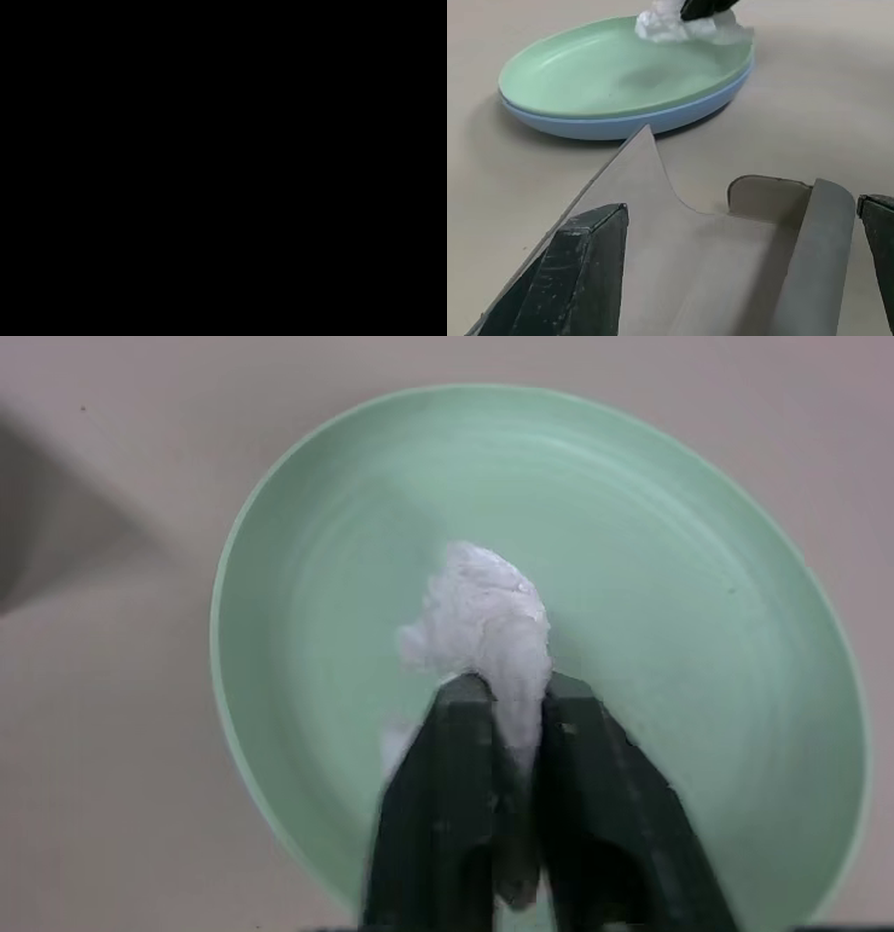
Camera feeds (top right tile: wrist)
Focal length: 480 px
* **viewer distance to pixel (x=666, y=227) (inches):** 8.9
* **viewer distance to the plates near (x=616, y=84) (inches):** 14.8
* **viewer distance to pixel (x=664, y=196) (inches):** 9.2
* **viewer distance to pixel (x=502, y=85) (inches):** 13.3
